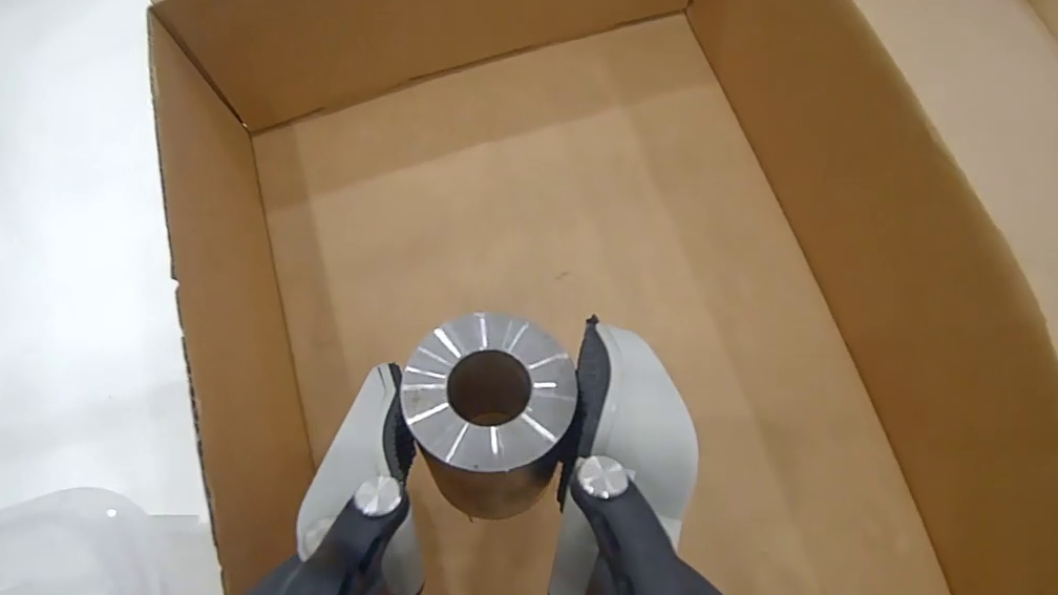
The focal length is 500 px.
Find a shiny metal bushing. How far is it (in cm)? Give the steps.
Pixel: (494, 443)
Edge pixels: (420, 447), (576, 372)
Apparent span = √((576 − 420)² + (447 − 372)²) = 173 px
Physical span ≈ 3.7 cm
Distance = focal length × physical span ÷ apparent span = 500 × 3.7 ÷ 173 = 10.7 cm
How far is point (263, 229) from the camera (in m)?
0.197
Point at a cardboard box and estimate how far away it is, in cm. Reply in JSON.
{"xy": [848, 120], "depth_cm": 15.5}
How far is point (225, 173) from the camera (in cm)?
17.7
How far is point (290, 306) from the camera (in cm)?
19.4
